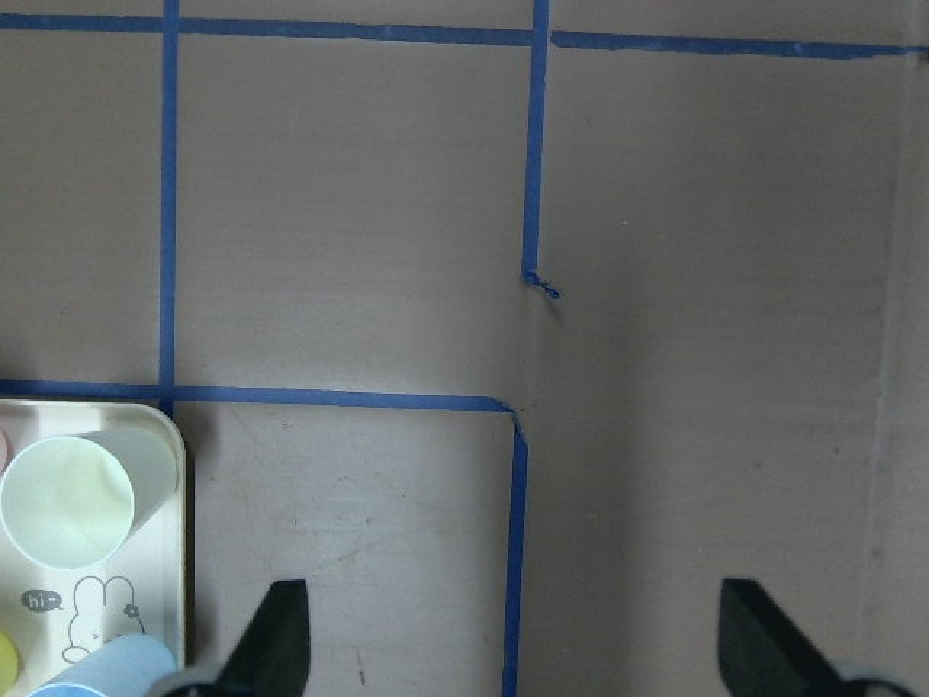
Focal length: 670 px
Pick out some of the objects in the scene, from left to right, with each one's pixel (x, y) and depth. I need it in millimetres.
- yellow cup: [9, 665], 456 mm
- white tray: [52, 617], 466 mm
- light blue cup: [127, 665], 418 mm

